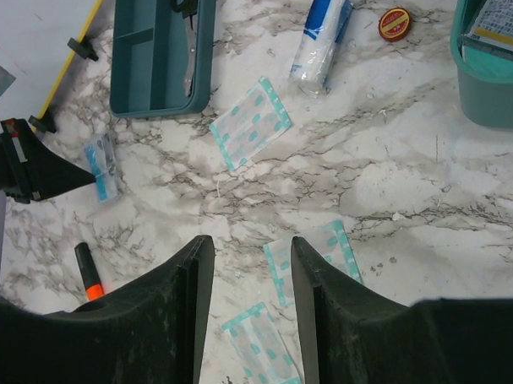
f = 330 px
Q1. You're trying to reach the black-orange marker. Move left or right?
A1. For the black-orange marker, it's left.

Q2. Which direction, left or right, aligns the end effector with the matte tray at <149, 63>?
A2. Pretty sure it's left.

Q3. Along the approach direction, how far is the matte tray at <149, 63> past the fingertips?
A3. The matte tray at <149, 63> is 344mm ahead.

